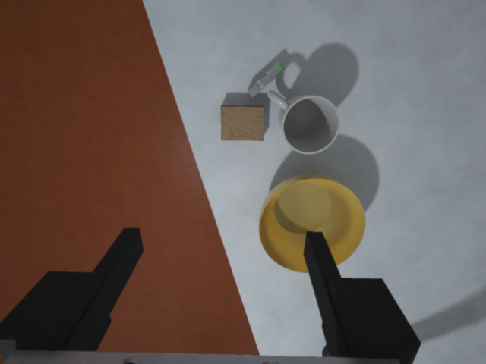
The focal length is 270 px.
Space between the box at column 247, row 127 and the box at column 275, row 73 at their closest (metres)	0.012 m
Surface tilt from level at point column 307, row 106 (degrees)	0°
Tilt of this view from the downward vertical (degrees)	19°
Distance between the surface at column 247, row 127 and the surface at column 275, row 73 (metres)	0.081 m
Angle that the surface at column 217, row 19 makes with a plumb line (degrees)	90°
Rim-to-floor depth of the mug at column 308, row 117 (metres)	0.073 m
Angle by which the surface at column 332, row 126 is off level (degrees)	89°
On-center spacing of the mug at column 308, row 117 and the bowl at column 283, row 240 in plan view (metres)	0.148 m
